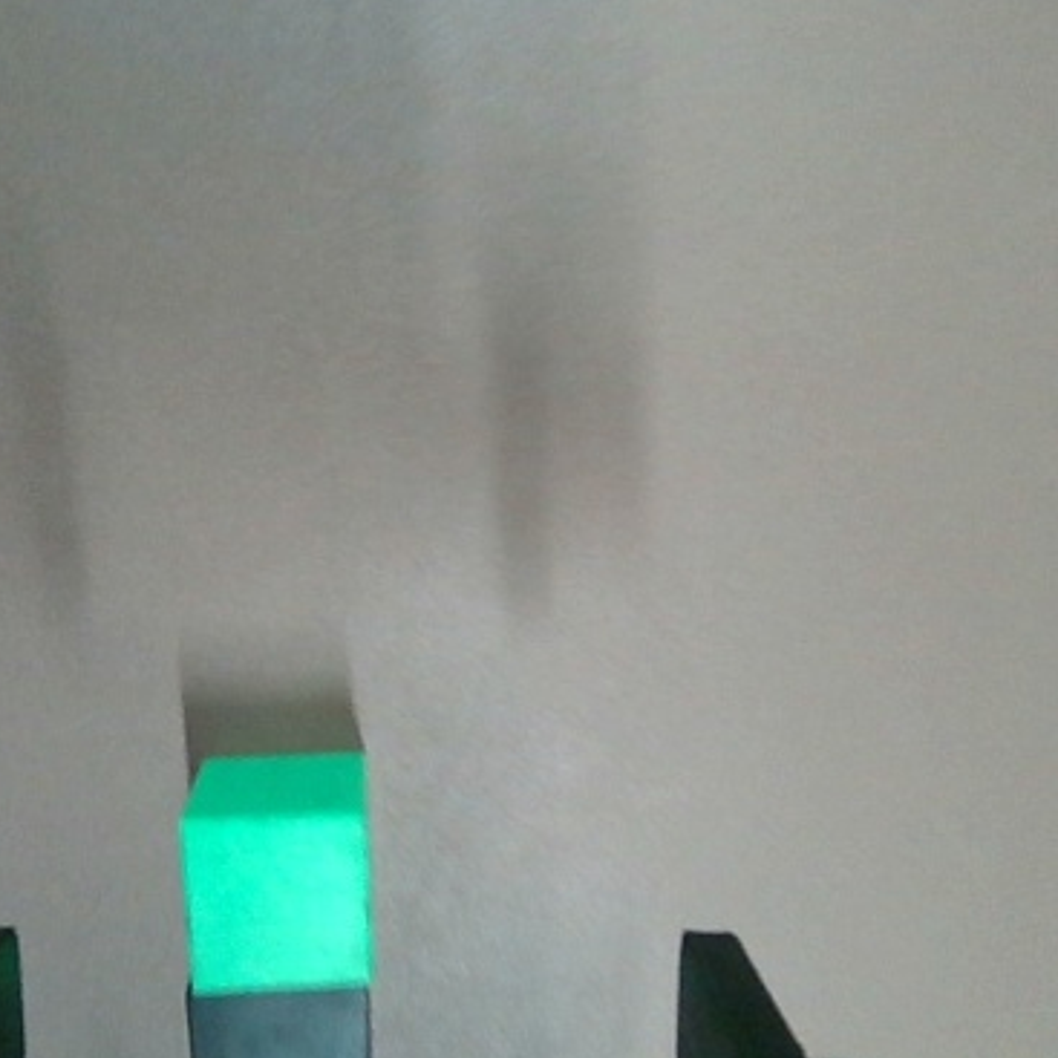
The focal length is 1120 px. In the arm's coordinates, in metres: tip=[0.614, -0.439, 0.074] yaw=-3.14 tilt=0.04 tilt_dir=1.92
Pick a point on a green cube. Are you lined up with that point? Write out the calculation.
Green cube: pixel (278, 825)
Going straight down, the gripper lands at: (361, 914)
Error right in the image ≈ -0.014 m
Error up in the image ≈ 0.016 m
Image right, in the arm's axes = (cos(yaw), sin(yaw)) = (cos(-3.14), sin(-3.14)) = (-1.000, -0.002)
Image up, in the arm's axes = (-sin(yaw), cos(yaw)) = (0.002, -1.000)
Move = error right * image right + error up * image up = -0.014 * (-1.000, -0.002) + 0.016 * (0.002, -1.000) = (0.014, -0.016) m
Target = tip + move = (0.614, -0.439) + (0.014, -0.016) = (0.628, -0.455) m
Length of the move = sqrt(0.014^2 + (-0.016)^2) = 0.021 m
Lined up (within 0.02 m)? 0.021 >= 0.02, so no
